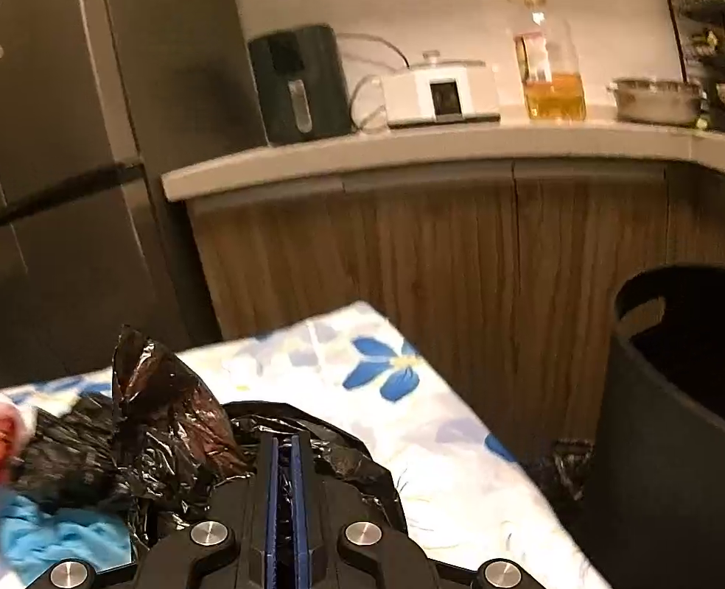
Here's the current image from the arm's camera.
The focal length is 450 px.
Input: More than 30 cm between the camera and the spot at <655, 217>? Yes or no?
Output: yes
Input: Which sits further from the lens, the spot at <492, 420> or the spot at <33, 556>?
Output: spot at <492, 420>
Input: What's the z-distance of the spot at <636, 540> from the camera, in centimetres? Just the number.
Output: 17.9
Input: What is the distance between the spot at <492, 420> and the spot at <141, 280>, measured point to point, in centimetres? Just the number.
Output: 75.5
